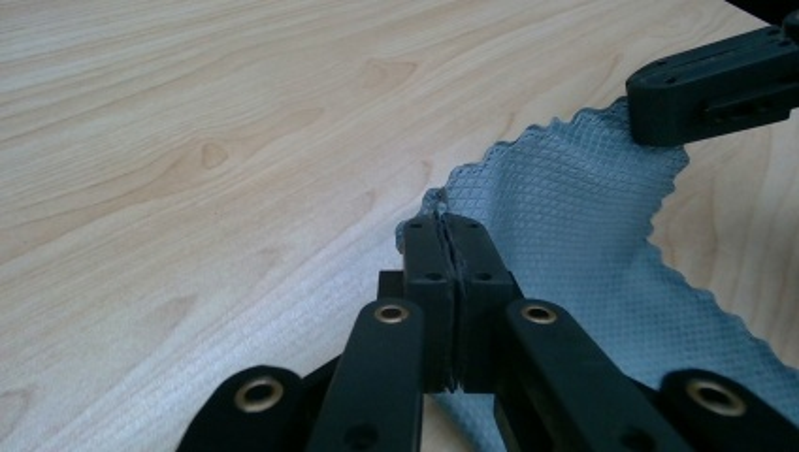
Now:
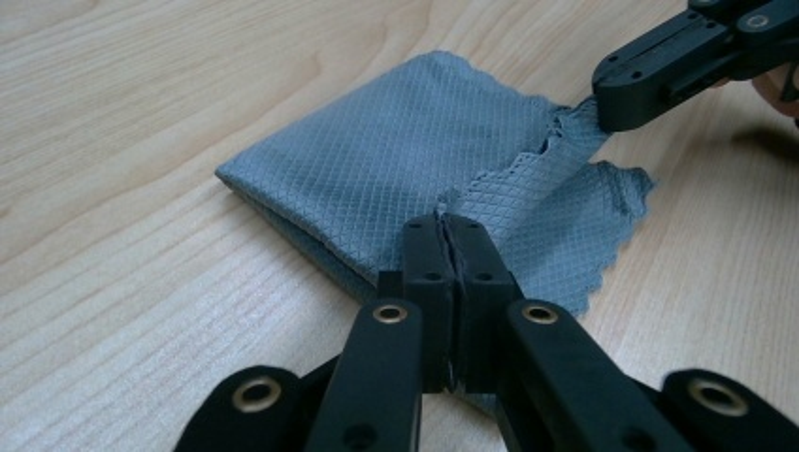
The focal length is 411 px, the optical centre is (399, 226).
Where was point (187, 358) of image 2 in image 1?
out of view
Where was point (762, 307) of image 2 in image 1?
out of view
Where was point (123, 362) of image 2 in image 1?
out of view
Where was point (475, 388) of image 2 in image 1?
on the gripper
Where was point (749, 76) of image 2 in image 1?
out of view
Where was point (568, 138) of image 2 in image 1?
moved
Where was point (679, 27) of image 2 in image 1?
moved
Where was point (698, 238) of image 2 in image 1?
out of view
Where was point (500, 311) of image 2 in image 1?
on the gripper
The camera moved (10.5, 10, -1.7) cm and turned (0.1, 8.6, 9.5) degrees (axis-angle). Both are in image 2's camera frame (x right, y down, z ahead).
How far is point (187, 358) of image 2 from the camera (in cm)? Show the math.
Same point in image 1: out of view, so can't triangulate
Estimated depth ≈ 11.1 cm
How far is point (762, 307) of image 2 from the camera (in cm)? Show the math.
Same point in image 1: out of view, so can't triangulate
Estimated depth ≈ 15.4 cm
